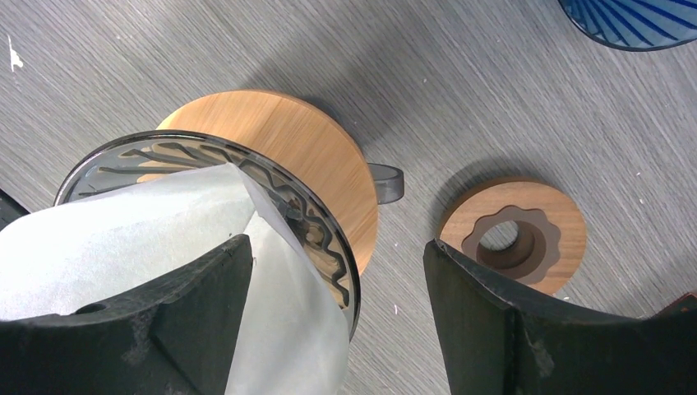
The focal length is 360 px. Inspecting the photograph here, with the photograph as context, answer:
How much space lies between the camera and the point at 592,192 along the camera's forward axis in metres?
0.252

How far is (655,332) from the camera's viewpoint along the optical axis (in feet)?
0.140

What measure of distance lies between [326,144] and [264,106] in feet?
0.102

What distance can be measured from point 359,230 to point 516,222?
5.84 inches

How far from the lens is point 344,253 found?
0.114 metres

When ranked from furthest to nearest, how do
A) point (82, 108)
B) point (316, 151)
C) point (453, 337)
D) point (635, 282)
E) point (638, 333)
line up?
point (635, 282)
point (82, 108)
point (316, 151)
point (453, 337)
point (638, 333)

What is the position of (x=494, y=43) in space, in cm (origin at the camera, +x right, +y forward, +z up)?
(9.4, 22.2, 10.0)

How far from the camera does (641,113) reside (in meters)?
0.231

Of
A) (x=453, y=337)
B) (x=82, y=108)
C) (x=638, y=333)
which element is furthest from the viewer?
(x=82, y=108)

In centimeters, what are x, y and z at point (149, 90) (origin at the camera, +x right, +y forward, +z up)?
(-13.7, 24.7, 7.8)

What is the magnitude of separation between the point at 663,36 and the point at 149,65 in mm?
285

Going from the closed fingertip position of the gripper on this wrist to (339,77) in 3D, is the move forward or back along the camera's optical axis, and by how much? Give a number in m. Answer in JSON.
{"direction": "forward", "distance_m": 0.086}

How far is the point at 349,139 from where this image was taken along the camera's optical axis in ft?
0.526

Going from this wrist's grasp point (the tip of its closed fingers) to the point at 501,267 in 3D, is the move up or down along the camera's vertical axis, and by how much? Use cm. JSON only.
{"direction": "down", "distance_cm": 3.0}

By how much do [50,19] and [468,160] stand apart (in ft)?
0.976

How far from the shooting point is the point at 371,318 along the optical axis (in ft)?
1.003

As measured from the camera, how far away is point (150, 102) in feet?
0.820

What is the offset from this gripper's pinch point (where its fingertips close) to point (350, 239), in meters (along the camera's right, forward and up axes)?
(0.006, 0.022, 0.000)

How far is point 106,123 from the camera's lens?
25.8cm

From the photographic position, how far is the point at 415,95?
23.6 centimetres

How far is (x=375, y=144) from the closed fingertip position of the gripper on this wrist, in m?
0.119

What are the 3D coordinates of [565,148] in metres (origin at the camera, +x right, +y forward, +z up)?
(0.152, 0.242, 0.037)

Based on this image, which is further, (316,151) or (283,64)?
(283,64)

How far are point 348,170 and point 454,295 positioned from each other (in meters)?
0.074

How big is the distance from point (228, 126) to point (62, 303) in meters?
0.091

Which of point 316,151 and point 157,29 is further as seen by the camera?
point 157,29

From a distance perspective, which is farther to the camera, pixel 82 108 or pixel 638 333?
pixel 82 108
